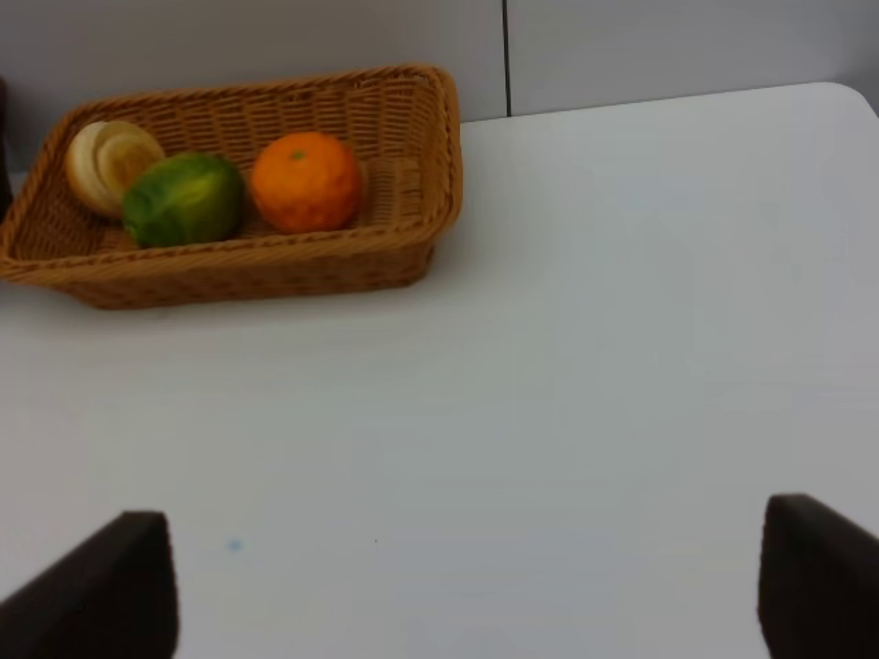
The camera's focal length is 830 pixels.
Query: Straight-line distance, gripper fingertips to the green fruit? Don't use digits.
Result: four hundred forty-nine millimetres
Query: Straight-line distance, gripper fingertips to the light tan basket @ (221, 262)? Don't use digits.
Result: three hundred eighty-seven millimetres
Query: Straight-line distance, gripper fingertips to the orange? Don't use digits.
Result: four hundred forty-five millimetres
